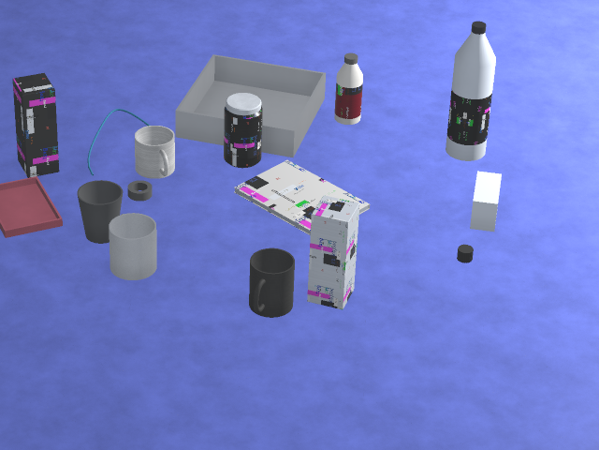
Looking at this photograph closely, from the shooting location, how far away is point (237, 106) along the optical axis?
11.627 feet

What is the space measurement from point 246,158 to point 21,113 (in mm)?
485

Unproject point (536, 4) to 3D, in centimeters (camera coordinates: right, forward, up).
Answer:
(61.2, 432.8, 56.8)

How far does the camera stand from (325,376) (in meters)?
3.038

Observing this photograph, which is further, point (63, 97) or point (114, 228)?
point (63, 97)

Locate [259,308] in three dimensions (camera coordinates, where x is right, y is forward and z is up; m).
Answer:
(-0.075, 3.145, -0.157)

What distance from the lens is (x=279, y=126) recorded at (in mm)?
3763

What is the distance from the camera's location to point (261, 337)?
312.5 cm

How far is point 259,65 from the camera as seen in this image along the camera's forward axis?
3871 millimetres

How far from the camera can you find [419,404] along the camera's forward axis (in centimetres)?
298.3

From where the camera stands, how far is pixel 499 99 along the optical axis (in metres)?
3.906

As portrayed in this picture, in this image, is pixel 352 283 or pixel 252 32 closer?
pixel 352 283

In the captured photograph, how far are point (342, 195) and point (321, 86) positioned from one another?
1.296 ft

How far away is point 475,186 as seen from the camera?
3463 millimetres

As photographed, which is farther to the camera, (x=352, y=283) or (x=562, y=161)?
(x=562, y=161)

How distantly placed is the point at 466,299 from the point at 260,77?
2.959 feet

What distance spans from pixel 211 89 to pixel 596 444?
139.8 cm
